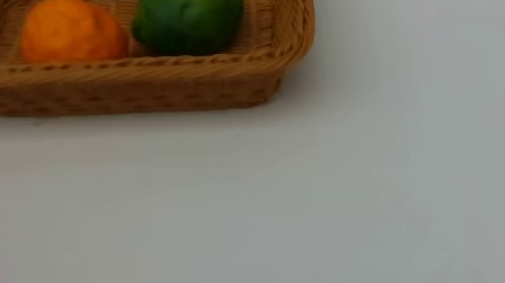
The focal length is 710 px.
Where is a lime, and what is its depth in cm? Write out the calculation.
Position in the image: (188, 14)
Edge pixels: (136, 13), (242, 13)
Span in the image = 242 - 136 = 106 px
Physical span ≈ 8.2 cm
Distance from the camera = focal length × physical span / span in the image = 710 × 8.2 / 106 = 54.9 cm
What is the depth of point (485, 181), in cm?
49.7
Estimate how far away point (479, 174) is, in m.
0.502
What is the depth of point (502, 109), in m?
0.547
